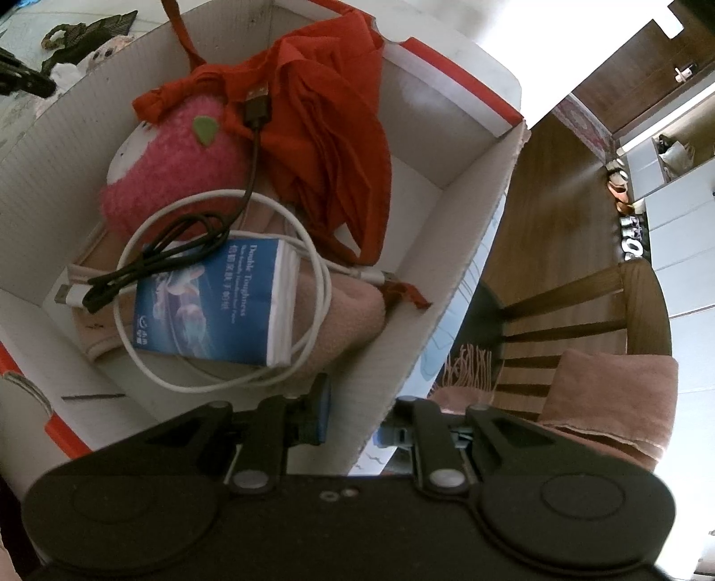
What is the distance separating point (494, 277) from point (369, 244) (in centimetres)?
107.8

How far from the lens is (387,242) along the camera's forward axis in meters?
0.22

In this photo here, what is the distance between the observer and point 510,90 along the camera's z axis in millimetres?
326

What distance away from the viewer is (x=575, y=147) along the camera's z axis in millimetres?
1635

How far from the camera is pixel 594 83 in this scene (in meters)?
1.55

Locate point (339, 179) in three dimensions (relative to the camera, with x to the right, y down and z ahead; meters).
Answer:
(-0.010, -0.068, 0.167)

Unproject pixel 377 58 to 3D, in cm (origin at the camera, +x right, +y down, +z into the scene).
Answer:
(1.1, -14.3, 15.0)

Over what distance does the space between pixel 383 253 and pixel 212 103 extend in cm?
14.2

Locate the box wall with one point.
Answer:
[402,335]

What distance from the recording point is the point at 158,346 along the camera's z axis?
0.12 m

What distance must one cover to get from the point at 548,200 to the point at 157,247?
168.9 cm

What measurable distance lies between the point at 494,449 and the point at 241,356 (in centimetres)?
9.3

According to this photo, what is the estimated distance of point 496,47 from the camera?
2.538 feet

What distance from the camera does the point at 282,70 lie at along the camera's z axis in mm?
122

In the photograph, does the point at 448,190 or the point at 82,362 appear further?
the point at 448,190

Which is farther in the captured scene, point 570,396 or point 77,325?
point 570,396

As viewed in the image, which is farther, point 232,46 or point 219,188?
point 232,46

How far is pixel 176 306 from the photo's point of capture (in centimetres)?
12.0
